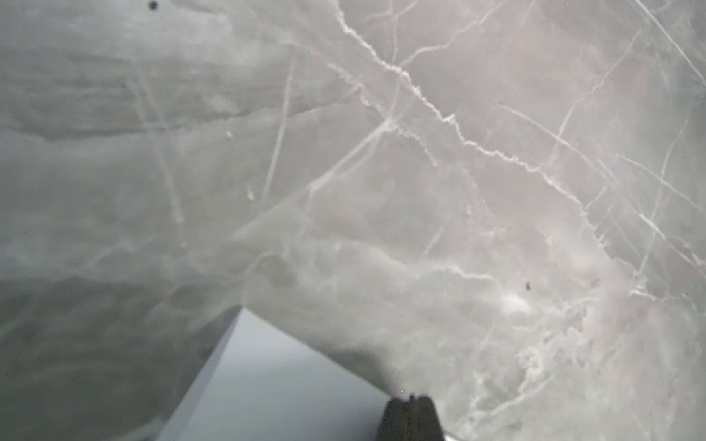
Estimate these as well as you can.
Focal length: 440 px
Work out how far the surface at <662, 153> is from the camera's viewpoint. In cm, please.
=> approximately 16.5 cm
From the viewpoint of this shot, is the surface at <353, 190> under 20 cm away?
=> yes
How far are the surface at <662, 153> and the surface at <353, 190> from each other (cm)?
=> approximately 14.1 cm
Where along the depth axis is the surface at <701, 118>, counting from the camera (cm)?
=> approximately 18.3 cm
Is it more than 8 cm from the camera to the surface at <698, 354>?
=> yes
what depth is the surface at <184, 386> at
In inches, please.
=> approximately 3.6 in
